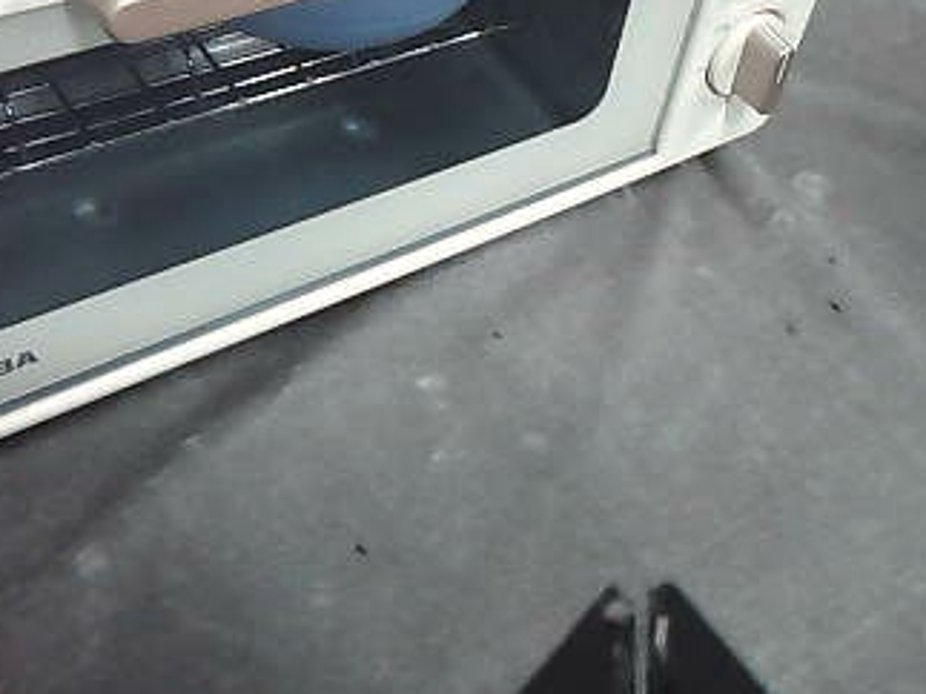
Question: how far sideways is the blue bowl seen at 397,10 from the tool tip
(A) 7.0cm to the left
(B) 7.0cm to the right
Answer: A

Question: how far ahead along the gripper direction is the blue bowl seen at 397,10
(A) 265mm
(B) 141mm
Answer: A

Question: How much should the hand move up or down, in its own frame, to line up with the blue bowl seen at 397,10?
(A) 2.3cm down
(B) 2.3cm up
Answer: B

